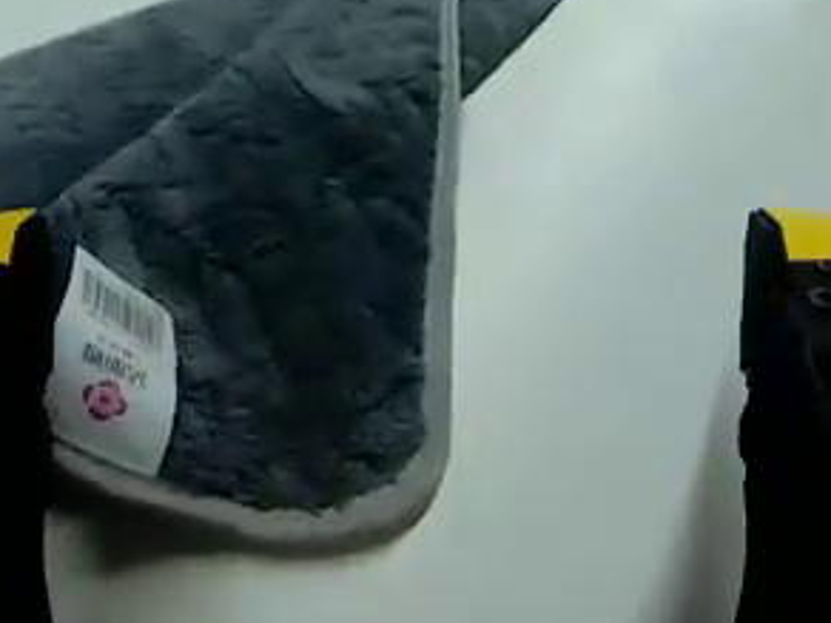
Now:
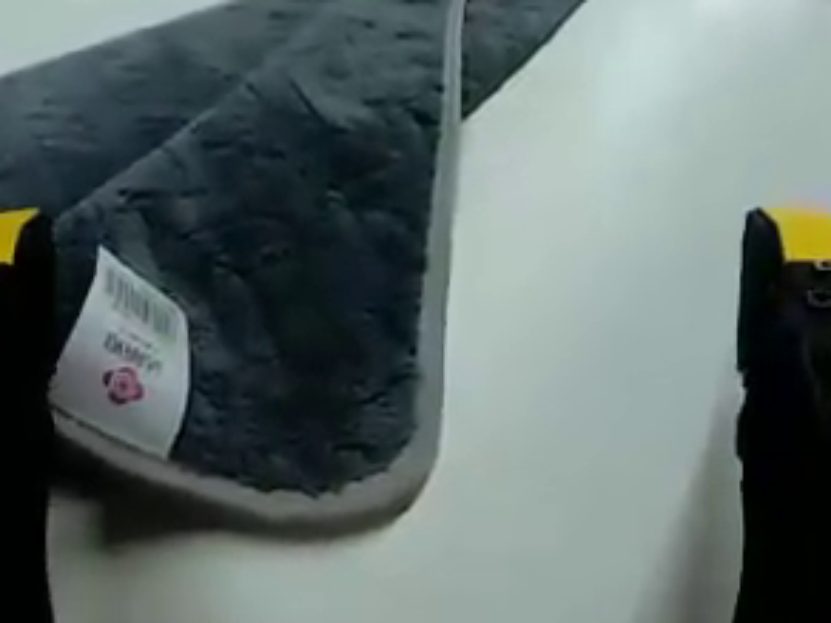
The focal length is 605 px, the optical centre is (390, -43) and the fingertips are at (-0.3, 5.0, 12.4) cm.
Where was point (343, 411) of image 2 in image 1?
[347, 418]
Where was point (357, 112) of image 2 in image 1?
[353, 94]
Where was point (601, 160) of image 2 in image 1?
[604, 142]
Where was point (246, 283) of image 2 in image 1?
[238, 280]
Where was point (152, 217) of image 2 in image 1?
[135, 211]
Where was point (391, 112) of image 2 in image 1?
[389, 93]
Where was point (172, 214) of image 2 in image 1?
[157, 208]
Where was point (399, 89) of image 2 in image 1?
[396, 69]
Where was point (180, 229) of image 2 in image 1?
[168, 223]
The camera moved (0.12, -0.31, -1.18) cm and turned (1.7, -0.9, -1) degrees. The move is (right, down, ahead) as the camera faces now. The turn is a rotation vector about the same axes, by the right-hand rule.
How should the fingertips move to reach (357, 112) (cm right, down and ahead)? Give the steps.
Match in image 1: (353, 94)
Lens distortion: small
Without the rotation = (353, 94) rotated by (-1.7, 0.9, 1) degrees = (360, 112)
Disparity in x = 360 - 357 = 3 px, too small to triangulate
Estimated depth ≈ 24.5 cm
Right of the camera = (x - centre x) * depth / focal length = (357 - 390) * 24.5 / 605 = -1.3 cm
Down from the camera = (y - centre y) * depth / focal length = (112 - (-43)) * 24.5 / 605 = 6.3 cm
From the fingertips = (right, down, depth) - fingertips = (-1.3, 6.3, 24.5) - (-0.3, 5.0, 12.4) = (-1.0, 1.3, 12.1) cm
Between the fingers? no
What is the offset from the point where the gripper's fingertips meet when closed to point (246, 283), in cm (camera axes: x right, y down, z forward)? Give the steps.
Match in image 1: (238, 280)
Lens distortion: too large to triangulate
Estimated depth ≈ 15.8 cm
Right of the camera ≈ -4.3 cm
Down from the camera ≈ 9.7 cm
From the fingertips = (right, down, depth) - fingertips = (-4.3, 9.7, 15.8) - (-0.3, 5.0, 12.4) = (-4.0, 4.7, 3.4) cm
Between the fingers? no
